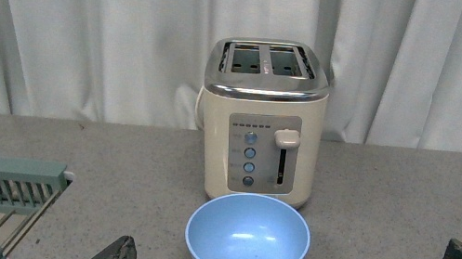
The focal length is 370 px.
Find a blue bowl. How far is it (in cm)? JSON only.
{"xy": [246, 239], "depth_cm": 46.5}
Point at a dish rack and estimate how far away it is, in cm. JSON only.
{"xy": [3, 194], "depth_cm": 61.1}
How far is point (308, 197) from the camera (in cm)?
52.1
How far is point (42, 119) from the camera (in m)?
0.754
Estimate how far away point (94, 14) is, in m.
0.640
